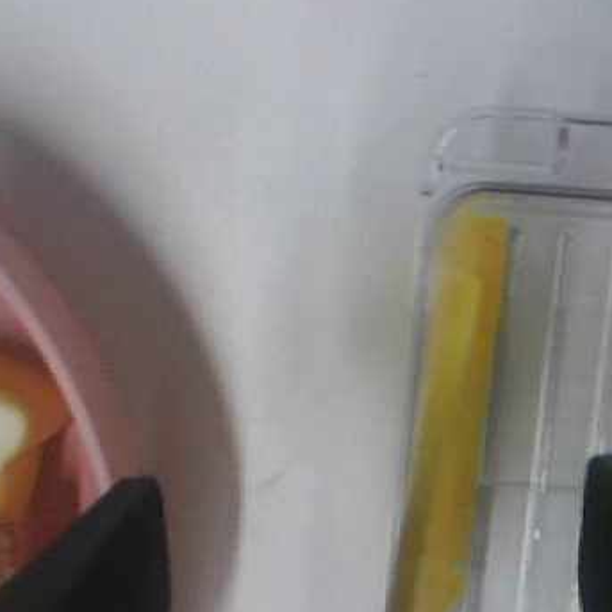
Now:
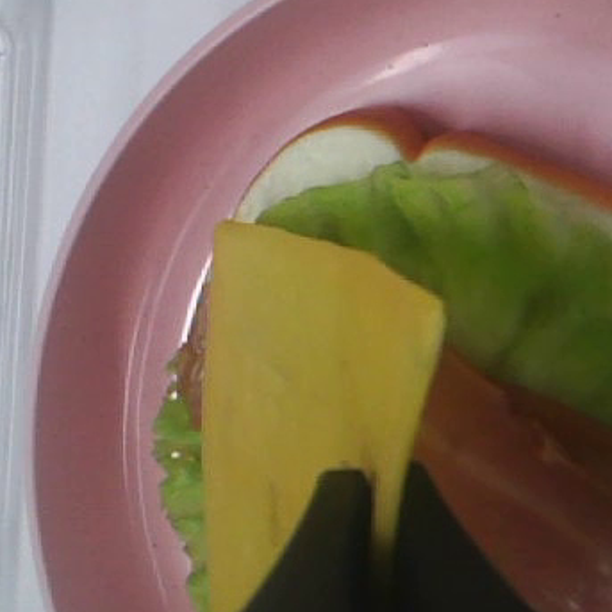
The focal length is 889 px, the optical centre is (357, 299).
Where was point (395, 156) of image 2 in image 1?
out of view
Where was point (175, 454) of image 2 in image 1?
out of view
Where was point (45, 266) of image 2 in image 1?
out of view
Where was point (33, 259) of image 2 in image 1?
out of view
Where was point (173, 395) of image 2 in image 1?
out of view
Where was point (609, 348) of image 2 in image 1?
out of view
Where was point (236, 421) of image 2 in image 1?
out of view
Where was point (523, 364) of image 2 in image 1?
out of view
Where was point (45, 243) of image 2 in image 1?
out of view
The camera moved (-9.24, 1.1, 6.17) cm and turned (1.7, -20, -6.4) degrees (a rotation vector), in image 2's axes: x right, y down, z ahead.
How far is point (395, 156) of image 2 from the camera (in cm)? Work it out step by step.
In image 1: out of view, so can't triangulate
Estimated depth: about 16.2 cm
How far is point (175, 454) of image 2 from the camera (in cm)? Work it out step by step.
In image 1: out of view, so can't triangulate
Estimated depth: about 18.9 cm
